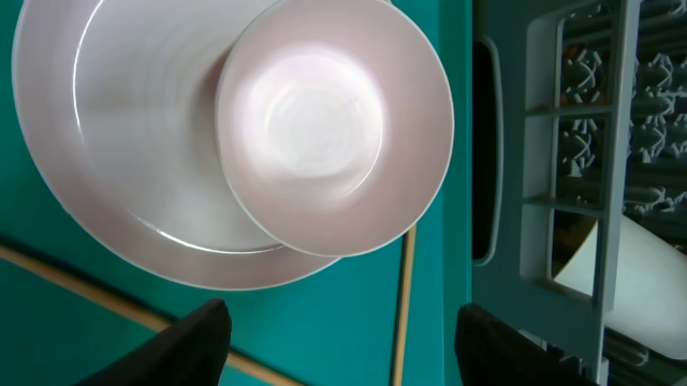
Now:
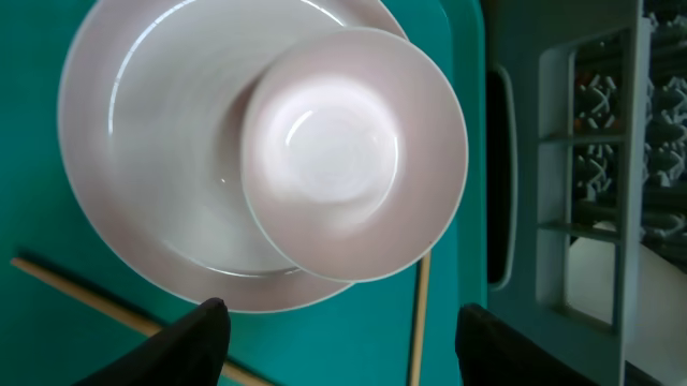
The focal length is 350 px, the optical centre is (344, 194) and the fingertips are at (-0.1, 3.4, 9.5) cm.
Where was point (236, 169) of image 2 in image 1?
[215, 150]
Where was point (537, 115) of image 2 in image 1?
[524, 89]
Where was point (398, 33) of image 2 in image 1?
out of view
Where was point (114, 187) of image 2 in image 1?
[94, 179]
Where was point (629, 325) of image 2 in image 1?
[609, 296]
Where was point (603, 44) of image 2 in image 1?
[591, 16]
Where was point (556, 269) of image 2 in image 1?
[540, 243]
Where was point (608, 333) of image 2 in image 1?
[588, 305]
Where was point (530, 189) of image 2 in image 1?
[516, 164]
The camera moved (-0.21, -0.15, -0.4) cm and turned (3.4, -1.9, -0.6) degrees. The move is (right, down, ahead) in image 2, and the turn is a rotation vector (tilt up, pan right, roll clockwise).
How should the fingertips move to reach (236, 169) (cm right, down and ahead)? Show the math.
Match in image 1: (215, 150)
Lens distortion: small
With the camera's turn undone = (215, 150) rotated by (-3.4, 1.9, 0.6) degrees = (229, 170)
Disparity in x = 229 - 236 = -7 px, too small to triangulate
Depth ≈ 18.9 cm
Right of the camera = (x - centre x) · depth / focal length = (236 - 344) · 18.9 / 350 = -5.8 cm
Down from the camera = (y - centre y) · depth / focal length = (169 - 194) · 18.9 / 350 = -1.3 cm
From the fingertips = (right, down, depth) - fingertips = (-5.8, -1.3, 18.9) - (-0.1, 3.4, 9.5) = (-5.7, -4.7, 9.4) cm
If I closed now, would that point be between the fingertips? no
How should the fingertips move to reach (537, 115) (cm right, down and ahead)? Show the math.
Match in image 1: (524, 89)
Lens distortion: small
With the camera's turn undone = (524, 89) rotated by (-3.4, 1.9, 0.6) degrees = (537, 112)
Disparity in y = 112 - 115 = -3 px, too small to triangulate
Depth ≈ 20.5 cm
Right of the camera = (x - centre x) · depth / focal length = (537 - 344) · 20.5 / 350 = 11.3 cm
Down from the camera = (y - centre y) · depth / focal length = (115 - 194) · 20.5 / 350 = -4.6 cm
From the fingertips = (right, down, depth) - fingertips = (11.3, -4.6, 20.5) - (-0.1, 3.4, 9.5) = (11.4, -8.0, 11.0) cm
If I closed now, would that point be between the fingertips? no
